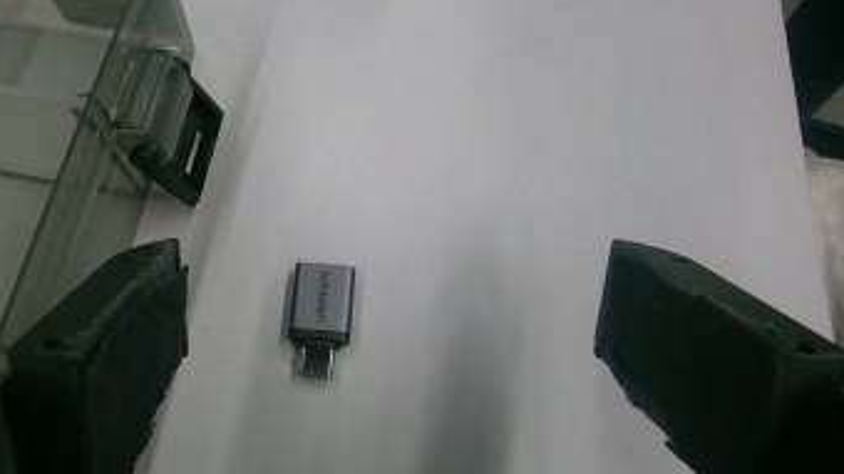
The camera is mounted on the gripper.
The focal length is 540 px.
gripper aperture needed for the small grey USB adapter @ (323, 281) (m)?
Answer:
Roughly 0.014 m.
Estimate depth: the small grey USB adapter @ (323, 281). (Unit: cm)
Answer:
The camera is 12.8 cm from the small grey USB adapter @ (323, 281).
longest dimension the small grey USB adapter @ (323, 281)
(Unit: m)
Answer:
Probably 0.026 m.
